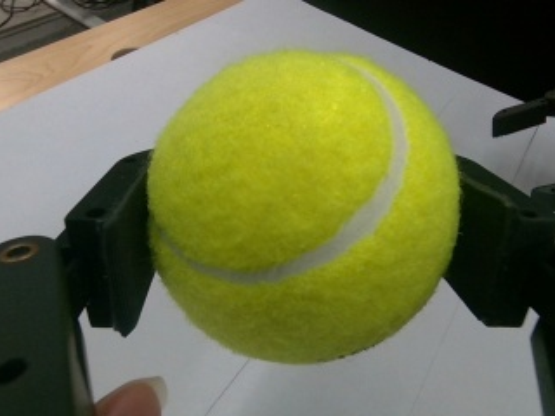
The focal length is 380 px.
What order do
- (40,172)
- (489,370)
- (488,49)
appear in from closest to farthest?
(489,370), (40,172), (488,49)

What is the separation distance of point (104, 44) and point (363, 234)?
486 mm

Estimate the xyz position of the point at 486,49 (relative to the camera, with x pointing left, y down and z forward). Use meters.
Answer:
(-0.320, -0.243, 0.583)

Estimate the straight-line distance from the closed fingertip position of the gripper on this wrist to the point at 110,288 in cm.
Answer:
5.2

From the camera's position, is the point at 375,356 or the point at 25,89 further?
the point at 25,89

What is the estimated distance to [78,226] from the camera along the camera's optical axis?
74 mm

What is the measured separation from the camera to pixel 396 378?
232 mm

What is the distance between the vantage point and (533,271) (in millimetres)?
81

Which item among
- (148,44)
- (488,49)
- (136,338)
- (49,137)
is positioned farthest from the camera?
(488,49)

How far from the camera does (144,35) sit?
0.47m

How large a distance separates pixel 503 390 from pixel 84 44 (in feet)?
1.72

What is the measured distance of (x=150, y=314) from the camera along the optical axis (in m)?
0.23

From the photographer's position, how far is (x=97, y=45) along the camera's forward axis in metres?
0.44

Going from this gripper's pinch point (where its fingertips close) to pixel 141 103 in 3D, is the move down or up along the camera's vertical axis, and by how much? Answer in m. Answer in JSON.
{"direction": "up", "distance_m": 0.094}

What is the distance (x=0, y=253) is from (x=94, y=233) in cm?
1.8

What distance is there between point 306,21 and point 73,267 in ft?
1.68

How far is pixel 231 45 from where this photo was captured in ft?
1.44

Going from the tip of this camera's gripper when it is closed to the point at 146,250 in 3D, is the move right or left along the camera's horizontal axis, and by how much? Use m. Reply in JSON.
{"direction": "left", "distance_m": 0.034}

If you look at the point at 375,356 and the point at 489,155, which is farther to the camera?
the point at 489,155

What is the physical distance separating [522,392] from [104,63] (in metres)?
0.49

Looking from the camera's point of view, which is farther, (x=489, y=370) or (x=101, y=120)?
(x=101, y=120)

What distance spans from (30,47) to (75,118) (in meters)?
1.60

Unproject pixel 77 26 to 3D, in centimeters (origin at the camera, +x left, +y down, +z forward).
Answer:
(91.7, -82.9, 168.6)

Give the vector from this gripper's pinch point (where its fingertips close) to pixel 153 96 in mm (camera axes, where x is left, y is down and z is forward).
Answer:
(122, -104, 252)

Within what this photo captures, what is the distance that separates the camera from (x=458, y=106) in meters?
0.43

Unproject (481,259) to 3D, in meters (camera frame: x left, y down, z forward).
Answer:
(-0.047, 0.012, 0.088)

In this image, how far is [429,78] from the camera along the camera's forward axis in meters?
0.46
